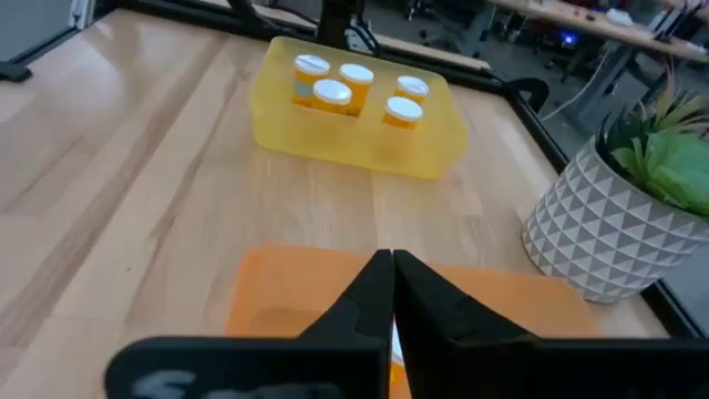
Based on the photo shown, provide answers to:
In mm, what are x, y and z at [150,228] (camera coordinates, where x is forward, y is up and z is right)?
(303, -24, -175)

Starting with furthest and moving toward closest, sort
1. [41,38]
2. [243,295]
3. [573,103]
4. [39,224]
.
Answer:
[573,103] → [41,38] → [39,224] → [243,295]

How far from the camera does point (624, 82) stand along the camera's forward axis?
2.978 meters

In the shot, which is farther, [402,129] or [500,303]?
[402,129]

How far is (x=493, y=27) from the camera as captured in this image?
11.830 feet

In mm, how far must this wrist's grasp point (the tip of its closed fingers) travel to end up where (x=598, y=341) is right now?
76

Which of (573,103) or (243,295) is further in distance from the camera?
(573,103)

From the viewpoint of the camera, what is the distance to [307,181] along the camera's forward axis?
395mm

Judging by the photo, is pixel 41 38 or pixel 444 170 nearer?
pixel 444 170

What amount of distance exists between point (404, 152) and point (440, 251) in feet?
0.398

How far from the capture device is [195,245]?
0.302 m

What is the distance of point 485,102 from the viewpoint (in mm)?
680

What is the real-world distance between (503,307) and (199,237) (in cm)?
26.0

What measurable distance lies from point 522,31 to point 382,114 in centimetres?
383.5

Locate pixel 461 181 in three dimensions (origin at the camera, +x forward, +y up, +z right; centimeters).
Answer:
(46.8, 2.6, 13.7)

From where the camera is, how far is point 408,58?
2.339 feet

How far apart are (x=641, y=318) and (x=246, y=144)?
464mm

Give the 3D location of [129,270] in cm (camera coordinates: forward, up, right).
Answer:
(27.1, -5.3, -17.3)

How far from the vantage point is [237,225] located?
32.8 cm

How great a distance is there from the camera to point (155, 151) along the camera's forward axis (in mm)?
371

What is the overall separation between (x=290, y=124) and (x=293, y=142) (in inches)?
0.96

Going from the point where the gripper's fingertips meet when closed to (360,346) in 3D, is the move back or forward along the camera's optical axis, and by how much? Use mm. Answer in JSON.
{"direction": "back", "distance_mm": 74}

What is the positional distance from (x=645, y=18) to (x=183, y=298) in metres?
4.027

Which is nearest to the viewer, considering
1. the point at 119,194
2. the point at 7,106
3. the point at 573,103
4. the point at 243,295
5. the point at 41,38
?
the point at 243,295

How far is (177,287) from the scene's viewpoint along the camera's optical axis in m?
0.271

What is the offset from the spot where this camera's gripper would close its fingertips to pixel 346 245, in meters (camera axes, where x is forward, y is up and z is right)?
(0.234, -0.024, -0.020)

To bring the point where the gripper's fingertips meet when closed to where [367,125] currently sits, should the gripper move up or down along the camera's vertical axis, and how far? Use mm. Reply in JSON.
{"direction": "up", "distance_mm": 100}
